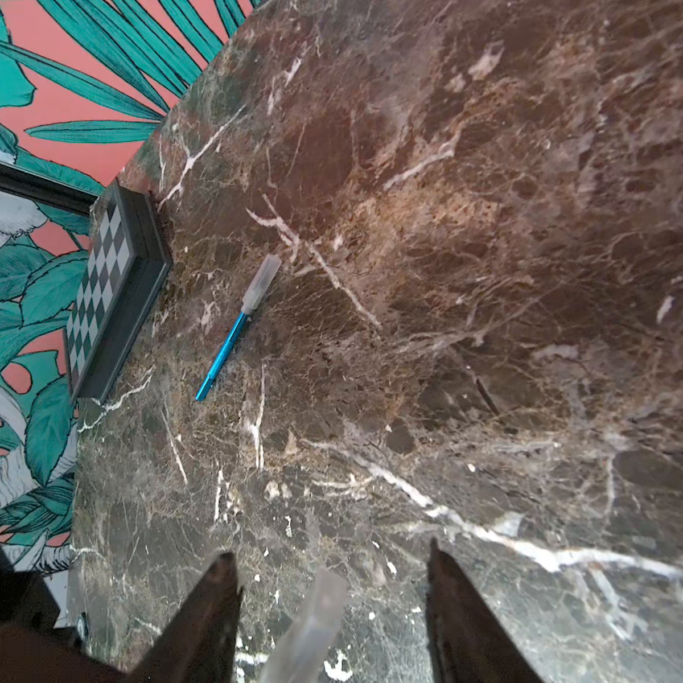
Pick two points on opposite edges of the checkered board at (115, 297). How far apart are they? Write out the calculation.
Real size ≈ 25.2 cm
Edge pixels: (84, 397), (148, 197)
Size in the image = √((148 − 84)² + (397 − 197)²) = 210 px
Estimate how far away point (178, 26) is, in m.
0.38
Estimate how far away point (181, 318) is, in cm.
38.2
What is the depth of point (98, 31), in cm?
38.6
